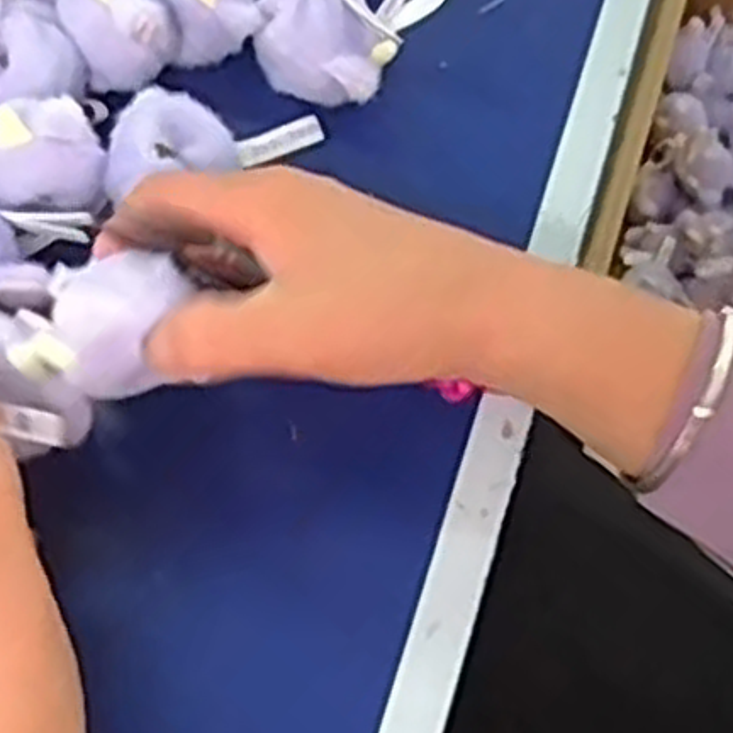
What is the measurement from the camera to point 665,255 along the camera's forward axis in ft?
3.500

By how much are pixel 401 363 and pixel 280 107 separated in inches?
7.26

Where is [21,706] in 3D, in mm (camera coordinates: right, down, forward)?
(-87, 85, 282)

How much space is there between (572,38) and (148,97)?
193mm

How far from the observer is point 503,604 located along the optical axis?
0.454 metres

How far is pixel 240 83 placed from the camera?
0.501 metres

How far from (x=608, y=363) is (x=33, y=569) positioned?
7.37 inches

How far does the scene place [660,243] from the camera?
1.070m

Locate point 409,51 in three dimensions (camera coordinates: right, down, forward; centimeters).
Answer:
(1.8, -13.6, 50.3)

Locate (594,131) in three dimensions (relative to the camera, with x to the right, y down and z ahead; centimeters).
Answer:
(9.4, -9.7, 48.3)

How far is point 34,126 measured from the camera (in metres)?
0.419

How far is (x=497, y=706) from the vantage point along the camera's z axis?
459 millimetres

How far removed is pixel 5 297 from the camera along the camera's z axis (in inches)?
16.16

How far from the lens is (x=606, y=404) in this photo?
0.370 m

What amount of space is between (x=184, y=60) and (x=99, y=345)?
0.641 ft

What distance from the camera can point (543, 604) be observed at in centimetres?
45.3
